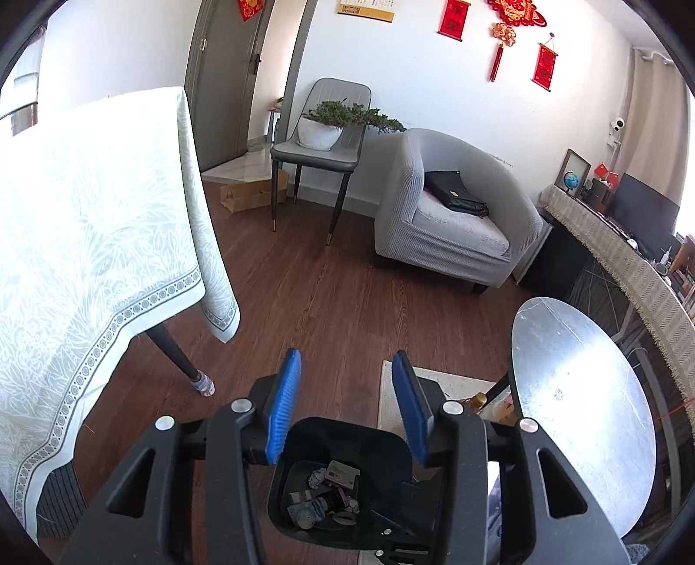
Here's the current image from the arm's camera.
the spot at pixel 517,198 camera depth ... 40.2 inches
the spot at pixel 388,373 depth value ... 33.0 inches
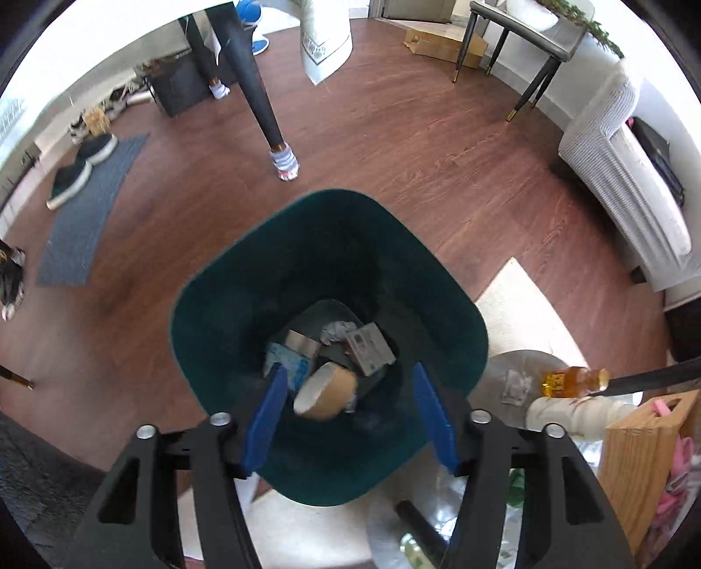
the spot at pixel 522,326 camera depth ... 20.2 inches
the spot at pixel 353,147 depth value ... 24.4 inches
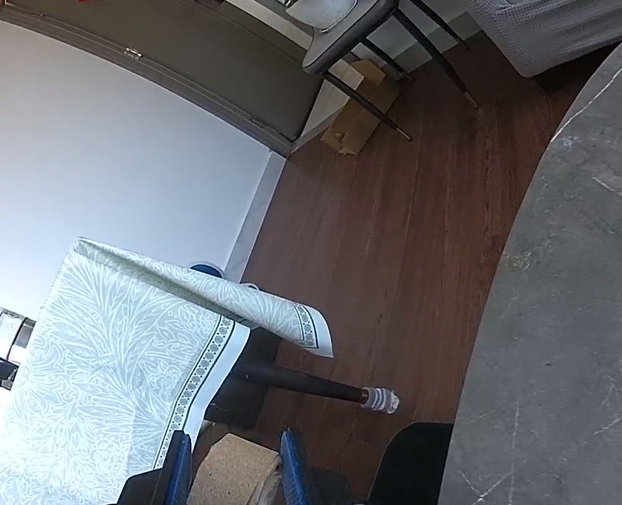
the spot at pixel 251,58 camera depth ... 91.2 inches
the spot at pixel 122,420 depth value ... 18.4 inches
